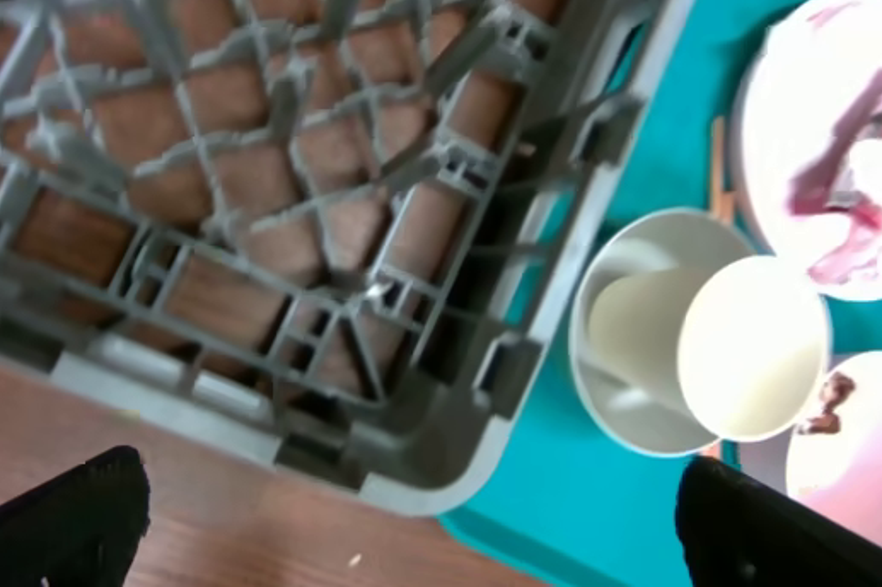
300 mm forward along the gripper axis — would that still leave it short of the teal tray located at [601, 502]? no
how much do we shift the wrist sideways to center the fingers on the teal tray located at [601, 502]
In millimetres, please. 107 mm to the right
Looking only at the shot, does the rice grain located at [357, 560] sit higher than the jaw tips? no
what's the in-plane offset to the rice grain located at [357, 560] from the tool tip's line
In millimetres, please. 28 mm to the left; 178 mm down
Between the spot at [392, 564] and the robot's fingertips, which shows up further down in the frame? the spot at [392, 564]
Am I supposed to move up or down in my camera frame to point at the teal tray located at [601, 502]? down
